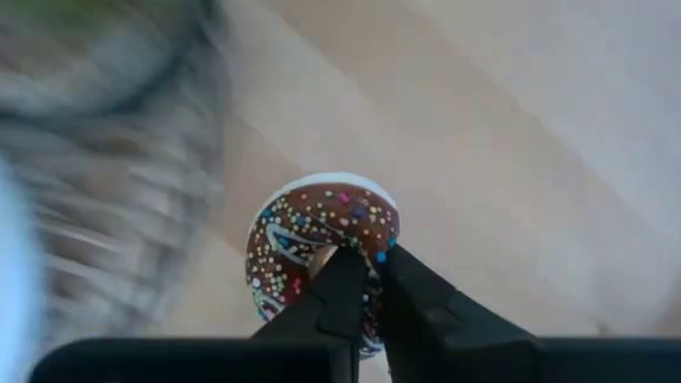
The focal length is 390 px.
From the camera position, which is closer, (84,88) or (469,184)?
(84,88)

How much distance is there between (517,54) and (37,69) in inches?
8.59

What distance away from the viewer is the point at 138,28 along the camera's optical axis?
0.161 m

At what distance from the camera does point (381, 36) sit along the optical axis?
187 millimetres

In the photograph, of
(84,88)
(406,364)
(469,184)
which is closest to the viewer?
(406,364)

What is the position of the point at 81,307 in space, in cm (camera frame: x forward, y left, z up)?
(16.2, 11.0, -4.9)

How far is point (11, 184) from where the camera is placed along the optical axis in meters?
0.146

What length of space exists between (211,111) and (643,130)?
0.219 metres

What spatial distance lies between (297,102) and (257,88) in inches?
0.77

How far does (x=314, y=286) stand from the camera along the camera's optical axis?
7.4 cm

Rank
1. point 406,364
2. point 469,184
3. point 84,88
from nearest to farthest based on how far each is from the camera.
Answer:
point 406,364
point 84,88
point 469,184

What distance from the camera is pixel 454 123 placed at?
191 millimetres

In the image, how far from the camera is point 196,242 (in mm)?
175

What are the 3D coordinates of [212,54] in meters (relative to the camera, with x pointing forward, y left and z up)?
(0.172, 0.057, 0.061)

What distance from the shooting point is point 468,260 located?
0.192 metres

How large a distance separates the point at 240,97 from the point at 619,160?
0.195 m

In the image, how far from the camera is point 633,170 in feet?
0.664

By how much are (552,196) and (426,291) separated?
0.157 m

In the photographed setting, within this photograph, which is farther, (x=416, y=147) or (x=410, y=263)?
(x=416, y=147)

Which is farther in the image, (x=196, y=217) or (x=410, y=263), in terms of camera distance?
(x=196, y=217)

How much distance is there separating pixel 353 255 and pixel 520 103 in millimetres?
149

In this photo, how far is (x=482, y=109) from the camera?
0.633 feet

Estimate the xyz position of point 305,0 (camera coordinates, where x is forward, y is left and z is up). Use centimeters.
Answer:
(18.3, 1.6, 9.0)
